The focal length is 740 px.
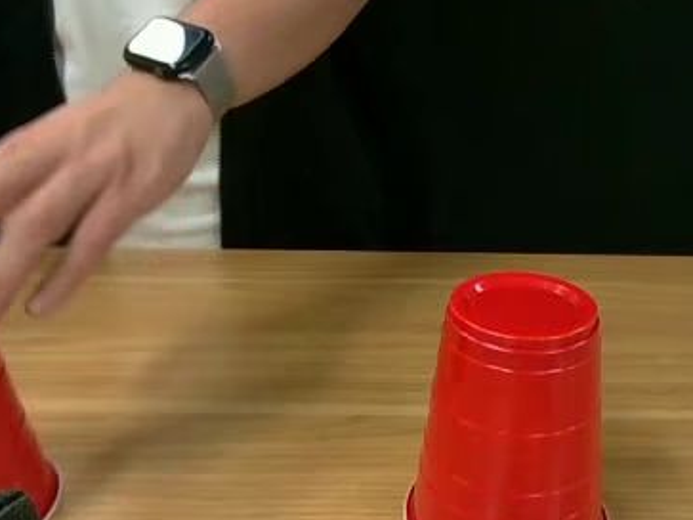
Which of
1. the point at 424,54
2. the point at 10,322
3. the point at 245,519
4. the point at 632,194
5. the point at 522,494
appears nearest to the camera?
the point at 522,494

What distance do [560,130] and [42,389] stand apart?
59.9 centimetres

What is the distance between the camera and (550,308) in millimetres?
295

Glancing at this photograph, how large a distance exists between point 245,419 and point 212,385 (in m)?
0.043

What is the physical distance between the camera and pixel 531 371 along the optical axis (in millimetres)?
278

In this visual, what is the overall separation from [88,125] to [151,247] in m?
0.344

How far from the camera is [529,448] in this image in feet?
0.949

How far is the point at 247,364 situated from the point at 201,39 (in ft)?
0.681

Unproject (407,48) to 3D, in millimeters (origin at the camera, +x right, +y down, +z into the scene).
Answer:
(64, -220, 773)

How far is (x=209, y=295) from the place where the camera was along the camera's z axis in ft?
1.888

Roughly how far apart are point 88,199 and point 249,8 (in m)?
0.146

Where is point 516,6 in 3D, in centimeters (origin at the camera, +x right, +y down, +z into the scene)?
(17.8, -26.6, 76.7)

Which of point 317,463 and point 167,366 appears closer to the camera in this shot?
point 317,463

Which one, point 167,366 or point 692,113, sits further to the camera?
point 692,113

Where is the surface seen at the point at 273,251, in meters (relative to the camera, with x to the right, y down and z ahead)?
(-0.062, -0.007, 0.651)

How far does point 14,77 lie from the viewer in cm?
64.3

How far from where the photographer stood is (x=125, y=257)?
2.124ft

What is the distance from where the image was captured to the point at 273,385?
459 millimetres

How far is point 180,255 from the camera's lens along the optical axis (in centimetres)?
64.9

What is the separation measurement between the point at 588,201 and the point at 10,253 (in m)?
0.688

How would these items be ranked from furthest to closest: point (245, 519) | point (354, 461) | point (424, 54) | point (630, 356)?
point (424, 54) → point (630, 356) → point (354, 461) → point (245, 519)

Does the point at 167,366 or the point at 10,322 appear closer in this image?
the point at 167,366

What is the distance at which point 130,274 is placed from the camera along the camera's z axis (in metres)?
0.617
